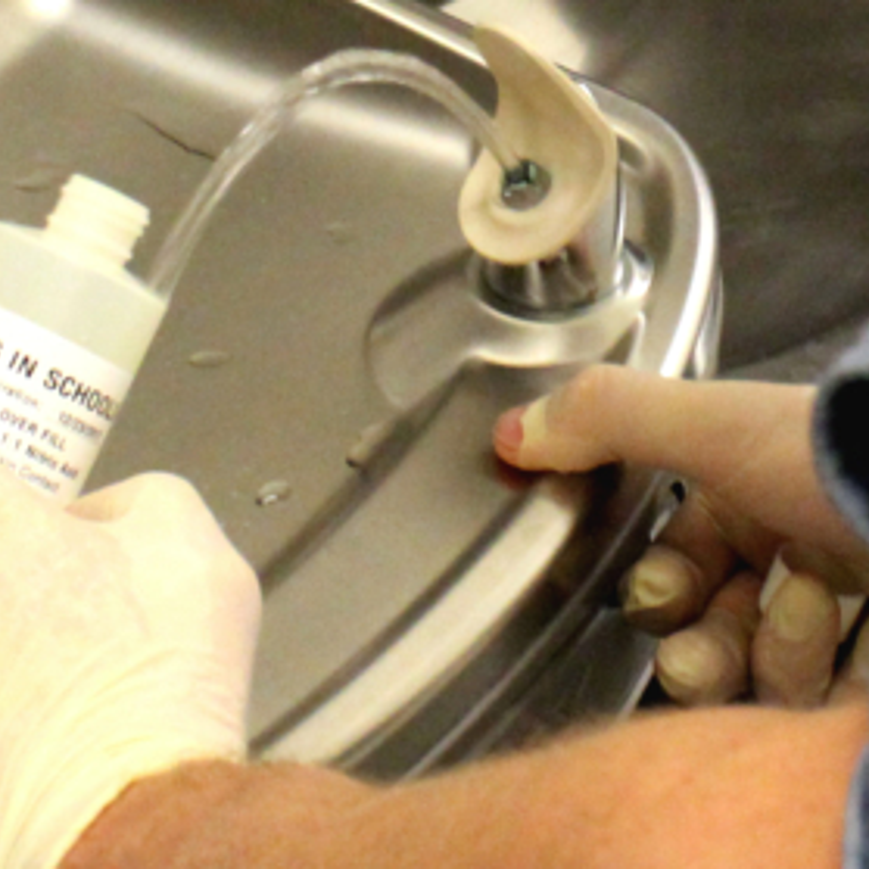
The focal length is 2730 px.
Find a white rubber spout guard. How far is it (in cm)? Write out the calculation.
Pixel: (546, 144)
Endpoints: (534, 260), (540, 57)
Span in pixels = √((540 - 534)² + (260 - 57)²) = 203 px
Physical span ≈ 6.9 cm
Depth = focal length · physical span / span in pixels = 2730 · 6.9 / 203 = 92.8 cm
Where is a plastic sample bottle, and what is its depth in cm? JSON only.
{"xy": [45, 337], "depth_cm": 79.6}
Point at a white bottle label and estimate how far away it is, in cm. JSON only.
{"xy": [20, 390], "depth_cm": 80.0}
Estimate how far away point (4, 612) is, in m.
0.781
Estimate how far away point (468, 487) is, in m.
0.915
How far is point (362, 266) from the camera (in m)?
1.001
